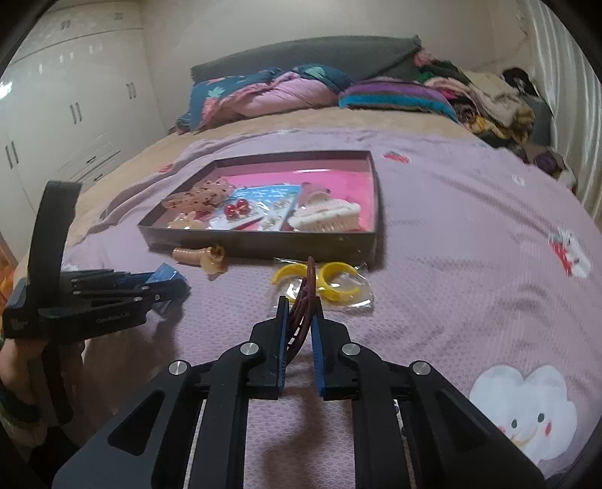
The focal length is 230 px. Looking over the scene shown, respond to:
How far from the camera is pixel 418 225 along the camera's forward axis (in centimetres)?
23.2

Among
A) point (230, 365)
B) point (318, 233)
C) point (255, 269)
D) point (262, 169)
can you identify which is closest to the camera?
point (230, 365)

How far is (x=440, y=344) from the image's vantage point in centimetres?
13.0

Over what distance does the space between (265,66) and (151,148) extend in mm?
1238

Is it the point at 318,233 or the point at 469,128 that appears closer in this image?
the point at 318,233

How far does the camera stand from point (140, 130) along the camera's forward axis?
6.317 ft

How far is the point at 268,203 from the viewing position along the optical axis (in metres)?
0.311

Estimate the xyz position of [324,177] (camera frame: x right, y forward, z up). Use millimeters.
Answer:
(41, 360, 112)

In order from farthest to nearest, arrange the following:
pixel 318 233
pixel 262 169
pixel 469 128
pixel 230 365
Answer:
1. pixel 469 128
2. pixel 262 169
3. pixel 318 233
4. pixel 230 365

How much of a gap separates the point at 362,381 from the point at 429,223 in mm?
223

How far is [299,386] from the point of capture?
0.130 metres

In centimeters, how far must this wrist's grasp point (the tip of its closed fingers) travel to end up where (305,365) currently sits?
4.5

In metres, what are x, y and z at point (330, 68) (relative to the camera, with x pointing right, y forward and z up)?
(0.180, 1.016, 1.015)

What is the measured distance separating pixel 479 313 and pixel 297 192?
273 millimetres

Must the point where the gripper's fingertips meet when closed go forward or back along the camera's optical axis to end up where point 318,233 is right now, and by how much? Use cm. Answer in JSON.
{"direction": "forward", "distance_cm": 6.3}

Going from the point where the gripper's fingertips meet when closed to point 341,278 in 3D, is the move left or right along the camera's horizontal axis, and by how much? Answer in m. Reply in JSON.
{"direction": "right", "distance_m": 0.034}

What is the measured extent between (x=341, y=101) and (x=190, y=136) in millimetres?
855

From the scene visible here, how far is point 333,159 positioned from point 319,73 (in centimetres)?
104.2

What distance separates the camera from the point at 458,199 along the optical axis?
260 mm

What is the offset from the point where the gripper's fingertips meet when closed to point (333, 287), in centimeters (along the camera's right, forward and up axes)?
(2.7, 5.5, 0.4)

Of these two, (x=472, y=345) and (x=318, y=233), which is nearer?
(x=472, y=345)

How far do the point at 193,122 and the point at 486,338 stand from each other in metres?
1.565

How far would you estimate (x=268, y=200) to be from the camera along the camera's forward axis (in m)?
0.319

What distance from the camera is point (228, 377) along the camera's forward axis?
62 mm

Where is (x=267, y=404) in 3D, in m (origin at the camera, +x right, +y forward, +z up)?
(-0.020, 0.123, -0.101)

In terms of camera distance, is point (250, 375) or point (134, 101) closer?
point (250, 375)

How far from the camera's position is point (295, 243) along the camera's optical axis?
0.672 feet
